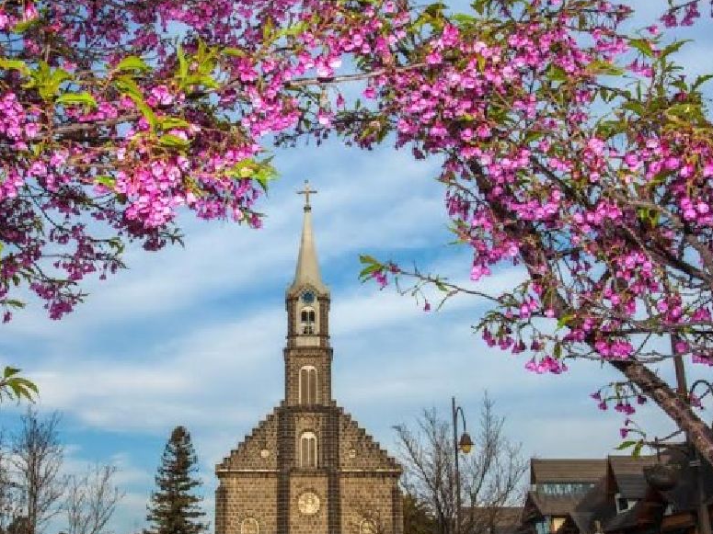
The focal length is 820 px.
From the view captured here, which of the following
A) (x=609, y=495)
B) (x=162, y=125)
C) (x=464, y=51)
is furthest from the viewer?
(x=609, y=495)

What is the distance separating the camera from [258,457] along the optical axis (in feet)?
159

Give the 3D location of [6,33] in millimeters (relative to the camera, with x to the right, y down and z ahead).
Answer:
(-2264, -1517, 5163)

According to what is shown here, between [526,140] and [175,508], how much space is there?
65139 millimetres

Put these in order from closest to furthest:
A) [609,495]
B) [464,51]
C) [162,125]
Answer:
[162,125], [464,51], [609,495]

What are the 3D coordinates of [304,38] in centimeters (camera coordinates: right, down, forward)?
(-31, -137, 490)

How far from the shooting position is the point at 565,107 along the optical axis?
5.94 metres

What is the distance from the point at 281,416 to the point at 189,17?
44.3 metres

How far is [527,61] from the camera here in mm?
5693

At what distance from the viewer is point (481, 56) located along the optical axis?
17.7ft

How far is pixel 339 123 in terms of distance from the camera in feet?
19.5

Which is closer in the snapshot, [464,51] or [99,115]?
[99,115]

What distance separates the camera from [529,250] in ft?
20.6

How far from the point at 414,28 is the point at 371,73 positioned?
65 centimetres

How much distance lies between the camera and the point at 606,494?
1890 inches

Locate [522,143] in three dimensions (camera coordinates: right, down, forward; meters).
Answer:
(1.15, -0.86, 5.86)

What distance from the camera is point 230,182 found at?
495 centimetres

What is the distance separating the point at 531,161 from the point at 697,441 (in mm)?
2118

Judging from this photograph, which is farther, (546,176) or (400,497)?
(400,497)

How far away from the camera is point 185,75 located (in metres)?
4.16

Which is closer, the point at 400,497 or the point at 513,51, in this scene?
the point at 513,51

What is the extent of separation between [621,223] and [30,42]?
4194 millimetres

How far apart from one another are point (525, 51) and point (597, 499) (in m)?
48.0
